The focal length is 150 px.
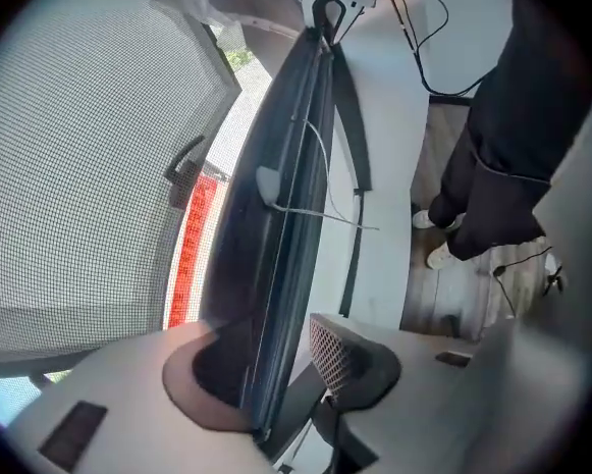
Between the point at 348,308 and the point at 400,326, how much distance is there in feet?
1.09

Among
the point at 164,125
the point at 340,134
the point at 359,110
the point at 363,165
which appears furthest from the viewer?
the point at 363,165

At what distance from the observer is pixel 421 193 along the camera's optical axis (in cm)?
84.2

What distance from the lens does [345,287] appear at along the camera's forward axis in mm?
880

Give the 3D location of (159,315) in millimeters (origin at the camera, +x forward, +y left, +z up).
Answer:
(258, 314, -185)

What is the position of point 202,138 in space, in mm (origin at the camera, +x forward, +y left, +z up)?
(267, 202, 218)

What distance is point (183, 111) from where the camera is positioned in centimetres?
25.7

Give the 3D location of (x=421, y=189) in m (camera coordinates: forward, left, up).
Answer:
(0.847, -0.831, 0.314)

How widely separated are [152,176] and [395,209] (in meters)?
1.13

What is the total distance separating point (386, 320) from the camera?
0.74m

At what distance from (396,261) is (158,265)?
1051mm

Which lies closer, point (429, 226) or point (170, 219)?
point (170, 219)

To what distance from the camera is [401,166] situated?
2.256 ft

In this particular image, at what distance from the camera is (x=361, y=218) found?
950mm

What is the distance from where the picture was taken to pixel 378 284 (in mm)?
818

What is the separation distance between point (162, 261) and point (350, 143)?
80.2 centimetres

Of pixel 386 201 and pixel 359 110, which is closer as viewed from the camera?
pixel 359 110

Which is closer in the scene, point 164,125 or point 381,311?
point 164,125

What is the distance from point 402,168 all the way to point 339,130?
16.57 inches

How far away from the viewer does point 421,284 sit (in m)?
0.75

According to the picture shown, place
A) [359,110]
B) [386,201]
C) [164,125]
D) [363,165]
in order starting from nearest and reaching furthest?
1. [164,125]
2. [359,110]
3. [363,165]
4. [386,201]

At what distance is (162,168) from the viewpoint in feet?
0.83

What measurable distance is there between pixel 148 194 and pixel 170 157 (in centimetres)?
10.1
